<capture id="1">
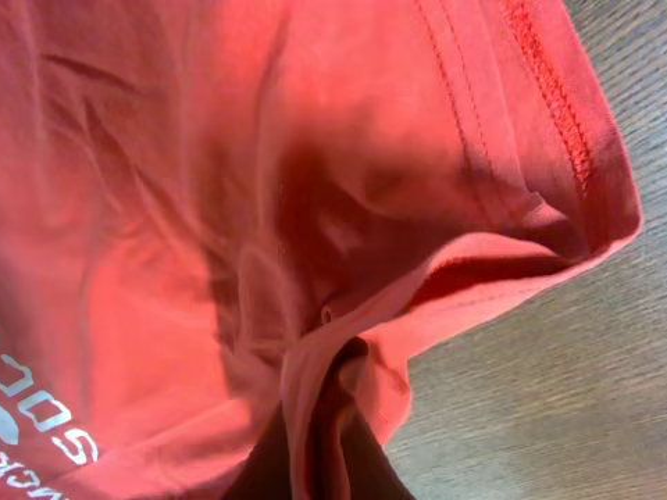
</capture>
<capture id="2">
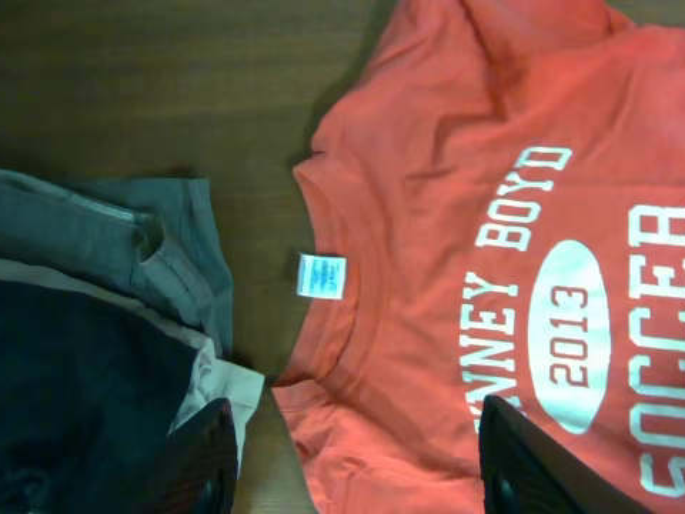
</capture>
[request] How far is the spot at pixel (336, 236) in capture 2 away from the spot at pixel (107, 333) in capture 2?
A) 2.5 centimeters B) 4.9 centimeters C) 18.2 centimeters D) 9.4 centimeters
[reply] C
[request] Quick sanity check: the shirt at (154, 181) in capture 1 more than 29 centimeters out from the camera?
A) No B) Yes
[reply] A
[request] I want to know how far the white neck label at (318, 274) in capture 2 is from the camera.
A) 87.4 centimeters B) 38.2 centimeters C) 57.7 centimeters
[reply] B
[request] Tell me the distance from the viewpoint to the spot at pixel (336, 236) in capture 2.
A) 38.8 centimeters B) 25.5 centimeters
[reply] A
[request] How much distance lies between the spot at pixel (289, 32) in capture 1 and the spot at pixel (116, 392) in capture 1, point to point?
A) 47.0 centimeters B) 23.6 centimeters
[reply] B
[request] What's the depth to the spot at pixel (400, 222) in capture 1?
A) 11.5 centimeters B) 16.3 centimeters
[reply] B
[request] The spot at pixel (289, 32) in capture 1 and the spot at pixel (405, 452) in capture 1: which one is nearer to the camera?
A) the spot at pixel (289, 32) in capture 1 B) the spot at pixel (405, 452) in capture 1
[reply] A
